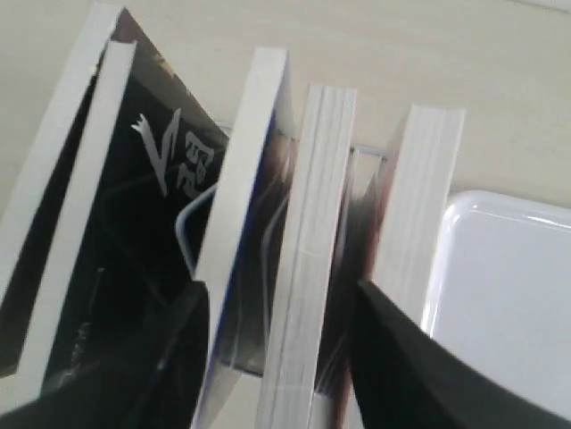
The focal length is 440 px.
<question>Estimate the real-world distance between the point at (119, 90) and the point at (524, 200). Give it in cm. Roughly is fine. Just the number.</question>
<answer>30</answer>
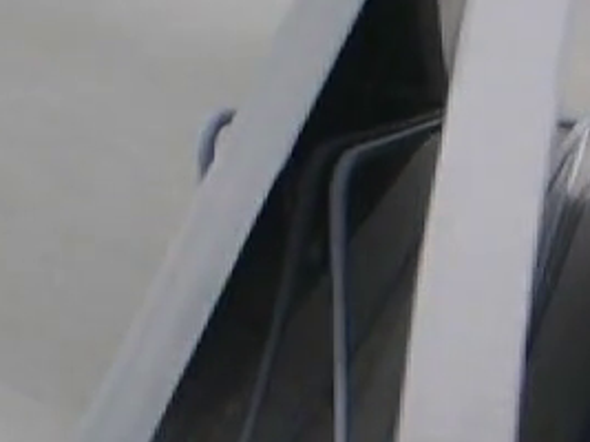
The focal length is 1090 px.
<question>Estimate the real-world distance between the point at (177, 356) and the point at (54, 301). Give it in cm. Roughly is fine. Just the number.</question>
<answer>25</answer>
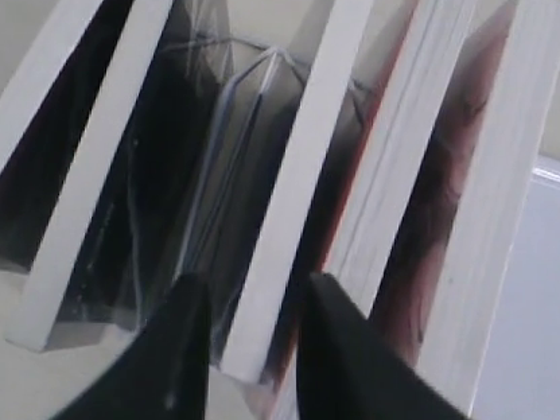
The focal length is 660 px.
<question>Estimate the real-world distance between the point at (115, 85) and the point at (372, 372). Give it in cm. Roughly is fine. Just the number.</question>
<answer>13</answer>
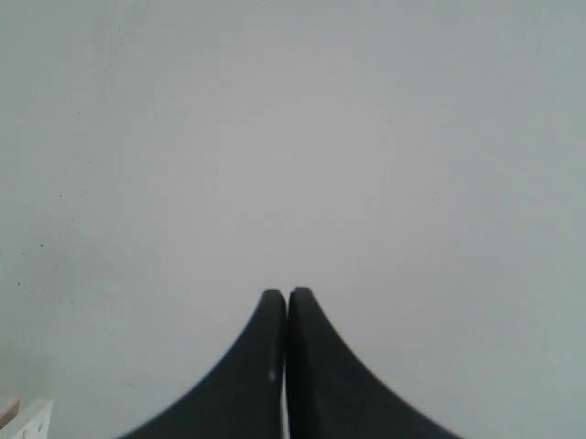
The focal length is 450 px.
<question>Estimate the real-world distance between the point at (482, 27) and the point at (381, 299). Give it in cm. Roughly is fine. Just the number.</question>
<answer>43</answer>
